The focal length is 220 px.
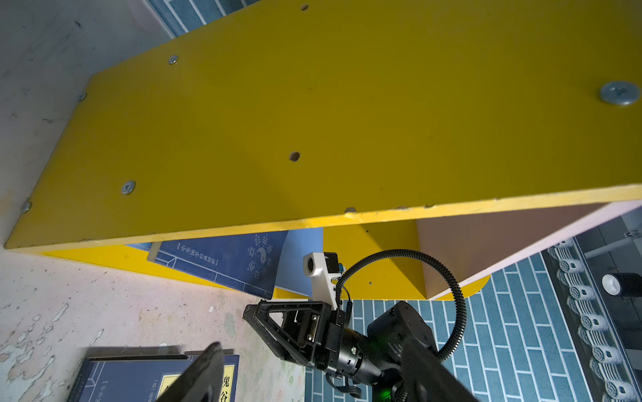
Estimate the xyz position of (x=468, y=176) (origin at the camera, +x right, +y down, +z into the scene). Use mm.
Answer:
(66, -17, 95)

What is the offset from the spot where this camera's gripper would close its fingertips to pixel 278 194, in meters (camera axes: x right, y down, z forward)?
(-0.018, -0.064, 0.030)

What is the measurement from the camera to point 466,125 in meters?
0.10

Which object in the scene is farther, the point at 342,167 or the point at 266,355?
the point at 266,355

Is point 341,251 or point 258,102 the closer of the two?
point 258,102

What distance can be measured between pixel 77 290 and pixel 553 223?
40.1cm

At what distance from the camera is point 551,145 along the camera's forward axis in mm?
89

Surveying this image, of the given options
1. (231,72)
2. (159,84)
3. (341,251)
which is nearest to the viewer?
(231,72)

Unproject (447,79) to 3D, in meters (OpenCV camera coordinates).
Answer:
(0.068, -0.066, 0.113)

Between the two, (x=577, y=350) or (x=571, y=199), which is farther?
(x=577, y=350)

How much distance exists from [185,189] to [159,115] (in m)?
0.09

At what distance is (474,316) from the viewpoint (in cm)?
76.9

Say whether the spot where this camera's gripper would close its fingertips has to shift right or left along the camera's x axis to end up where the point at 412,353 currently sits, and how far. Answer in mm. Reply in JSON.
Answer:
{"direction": "right", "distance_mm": 38}

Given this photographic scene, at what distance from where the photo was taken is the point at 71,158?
8.44 inches

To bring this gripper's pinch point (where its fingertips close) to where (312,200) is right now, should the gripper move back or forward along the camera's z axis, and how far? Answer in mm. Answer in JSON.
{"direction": "forward", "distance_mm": 22}

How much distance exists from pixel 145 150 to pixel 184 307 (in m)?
0.27

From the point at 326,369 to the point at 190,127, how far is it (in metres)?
0.24

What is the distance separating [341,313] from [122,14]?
47.1 cm

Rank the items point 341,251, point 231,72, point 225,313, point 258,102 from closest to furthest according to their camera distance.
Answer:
1. point 258,102
2. point 231,72
3. point 225,313
4. point 341,251

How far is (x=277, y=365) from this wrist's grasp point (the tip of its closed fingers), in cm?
63.0

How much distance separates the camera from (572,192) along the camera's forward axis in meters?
0.08

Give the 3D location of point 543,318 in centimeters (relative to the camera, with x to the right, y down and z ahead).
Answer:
(73.5, 28.9, 71.1)

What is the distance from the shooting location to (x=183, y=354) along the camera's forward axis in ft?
1.16

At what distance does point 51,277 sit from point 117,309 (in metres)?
0.07

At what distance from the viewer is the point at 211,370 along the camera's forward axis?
0.263 feet

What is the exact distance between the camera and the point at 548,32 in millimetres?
102

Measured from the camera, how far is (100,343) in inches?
9.97
